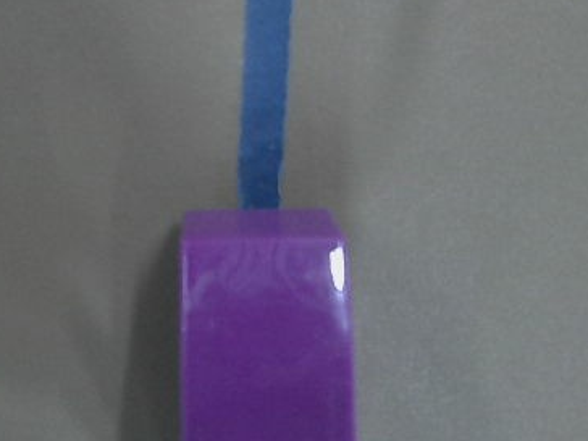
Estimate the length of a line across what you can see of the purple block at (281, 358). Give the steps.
Real size ≈ 3.2 cm
Edge pixels: (181, 360), (352, 358)
Apparent size = √((352 - 181)² + (360 - 358)²) = 171 px
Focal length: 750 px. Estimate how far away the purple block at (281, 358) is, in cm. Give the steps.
Depth = focal length · real size / apparent size = 750 · 3.2 / 171 = 14.0 cm
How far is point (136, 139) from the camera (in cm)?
16.3
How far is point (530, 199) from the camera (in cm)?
16.8
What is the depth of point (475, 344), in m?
0.17
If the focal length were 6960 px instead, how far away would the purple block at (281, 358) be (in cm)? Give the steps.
Depth = focal length · real size / apparent size = 6960 · 3.2 / 171 = 130.2 cm
